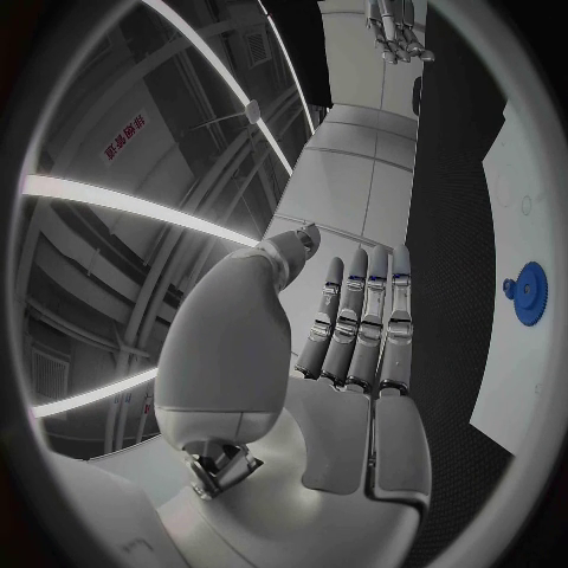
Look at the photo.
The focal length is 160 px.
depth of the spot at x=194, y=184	1.8 m
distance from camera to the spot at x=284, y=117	2.8 m
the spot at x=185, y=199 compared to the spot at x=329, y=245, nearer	The spot at x=329, y=245
